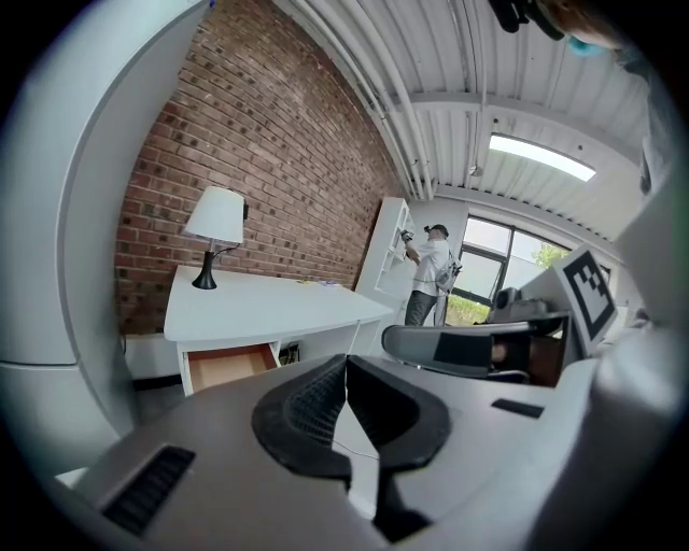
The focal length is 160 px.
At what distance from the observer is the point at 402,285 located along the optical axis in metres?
2.752

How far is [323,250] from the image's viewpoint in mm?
1468

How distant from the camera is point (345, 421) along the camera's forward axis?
84.4 cm

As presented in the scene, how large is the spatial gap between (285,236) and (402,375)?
1.162 metres

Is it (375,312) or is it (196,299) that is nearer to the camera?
(196,299)

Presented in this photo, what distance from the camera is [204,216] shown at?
0.409 metres

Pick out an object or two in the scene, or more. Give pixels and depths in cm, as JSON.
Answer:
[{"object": "shared desk", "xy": [269, 308], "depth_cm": 57.4}]

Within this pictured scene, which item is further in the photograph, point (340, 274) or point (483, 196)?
point (483, 196)

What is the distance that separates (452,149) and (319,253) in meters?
2.374

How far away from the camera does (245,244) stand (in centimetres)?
88.1

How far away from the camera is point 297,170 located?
0.987 metres

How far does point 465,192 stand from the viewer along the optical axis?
7.898 ft

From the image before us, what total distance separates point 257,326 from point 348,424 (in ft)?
3.174

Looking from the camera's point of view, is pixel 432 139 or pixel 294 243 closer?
pixel 294 243

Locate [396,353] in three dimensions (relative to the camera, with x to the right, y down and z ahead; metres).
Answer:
(0.038, 0.058, 0.108)

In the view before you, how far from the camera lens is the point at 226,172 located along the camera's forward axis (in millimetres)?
651

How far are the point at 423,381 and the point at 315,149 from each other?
4.590 feet

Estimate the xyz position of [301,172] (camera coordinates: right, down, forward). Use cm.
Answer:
(-30.2, -71.5, 102.1)
